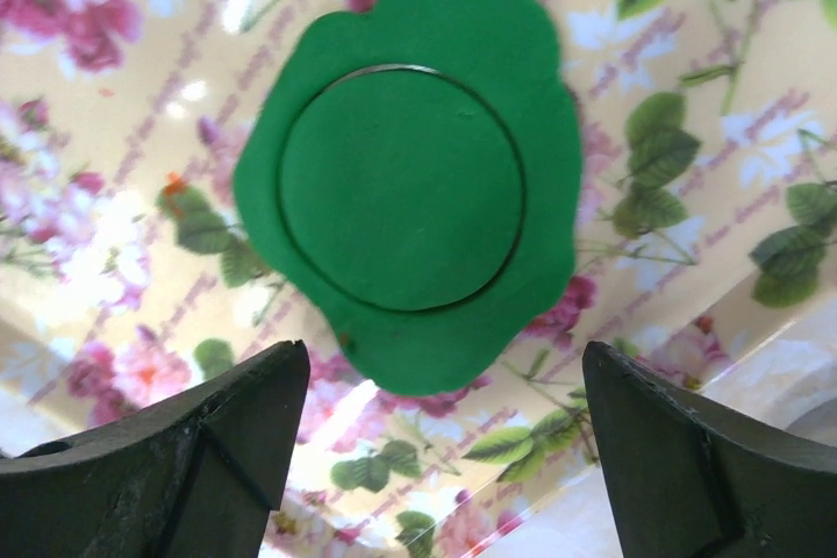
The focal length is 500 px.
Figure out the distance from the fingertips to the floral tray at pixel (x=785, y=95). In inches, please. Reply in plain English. The distance from the fingertips to the floral tray is 4.3 in.
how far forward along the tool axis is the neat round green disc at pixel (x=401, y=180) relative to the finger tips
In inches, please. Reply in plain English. The remaining forward travel before the fingers are even with the neat round green disc at pixel (x=401, y=180) is 0.9 in.
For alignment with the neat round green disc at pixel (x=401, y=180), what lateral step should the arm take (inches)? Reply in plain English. To be in line with the neat round green disc at pixel (x=401, y=180), the fingertips should slide 0.4 in left.
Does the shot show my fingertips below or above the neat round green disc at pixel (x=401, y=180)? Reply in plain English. The fingertips appear below the neat round green disc at pixel (x=401, y=180) in the shot.
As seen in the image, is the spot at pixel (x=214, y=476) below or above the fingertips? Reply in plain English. In the image, the spot at pixel (x=214, y=476) is below the fingertips.
